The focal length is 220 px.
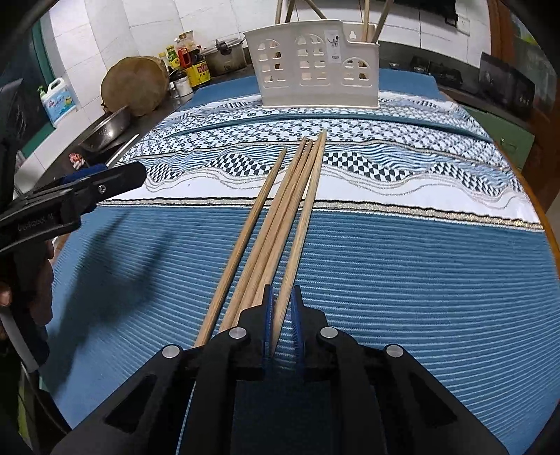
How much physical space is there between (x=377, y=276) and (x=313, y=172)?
0.366ft

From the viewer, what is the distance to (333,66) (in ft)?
0.732

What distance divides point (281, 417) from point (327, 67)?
1.221ft

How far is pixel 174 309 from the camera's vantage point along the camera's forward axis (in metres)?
0.139

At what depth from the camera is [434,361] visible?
86 millimetres

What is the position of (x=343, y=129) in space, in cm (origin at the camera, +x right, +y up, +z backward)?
(8.0, 13.5, -23.4)

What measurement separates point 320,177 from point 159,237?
0.534 feet

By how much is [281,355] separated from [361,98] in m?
0.332

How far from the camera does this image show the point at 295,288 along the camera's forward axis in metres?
0.118

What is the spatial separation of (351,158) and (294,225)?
99 mm

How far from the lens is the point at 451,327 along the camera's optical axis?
0.308ft

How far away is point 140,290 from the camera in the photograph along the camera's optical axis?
0.154 meters

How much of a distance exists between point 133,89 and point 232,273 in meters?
0.968

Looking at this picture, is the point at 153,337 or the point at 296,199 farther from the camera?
the point at 296,199

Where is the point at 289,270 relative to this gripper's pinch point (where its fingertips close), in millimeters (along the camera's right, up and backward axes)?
(6, 16, -9)

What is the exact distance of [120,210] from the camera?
0.234m

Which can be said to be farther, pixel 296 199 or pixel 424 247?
pixel 296 199

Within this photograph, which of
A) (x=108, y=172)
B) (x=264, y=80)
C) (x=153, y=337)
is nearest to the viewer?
(x=108, y=172)

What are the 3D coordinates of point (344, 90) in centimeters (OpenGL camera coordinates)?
(9.6, 21.5, -25.0)

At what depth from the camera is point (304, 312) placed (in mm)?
95

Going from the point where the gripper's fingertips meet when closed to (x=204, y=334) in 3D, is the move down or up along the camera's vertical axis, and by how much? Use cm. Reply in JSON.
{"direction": "down", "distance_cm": 2.5}

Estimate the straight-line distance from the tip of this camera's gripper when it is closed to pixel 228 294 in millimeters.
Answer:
37

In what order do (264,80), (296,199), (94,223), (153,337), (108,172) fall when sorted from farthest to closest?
(264,80)
(94,223)
(296,199)
(153,337)
(108,172)

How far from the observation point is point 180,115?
1.371 ft

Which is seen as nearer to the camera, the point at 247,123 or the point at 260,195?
the point at 260,195

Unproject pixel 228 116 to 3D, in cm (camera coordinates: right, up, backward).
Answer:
(-8.3, 19.8, -30.5)

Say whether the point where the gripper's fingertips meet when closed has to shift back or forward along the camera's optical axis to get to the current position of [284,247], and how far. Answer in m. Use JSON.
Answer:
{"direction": "forward", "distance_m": 0.023}
